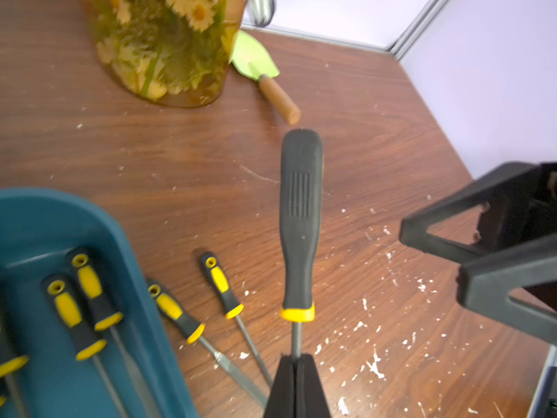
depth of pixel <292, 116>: 327mm
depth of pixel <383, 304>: 296mm
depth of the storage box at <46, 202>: 148mm
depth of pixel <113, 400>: 163mm
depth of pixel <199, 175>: 270mm
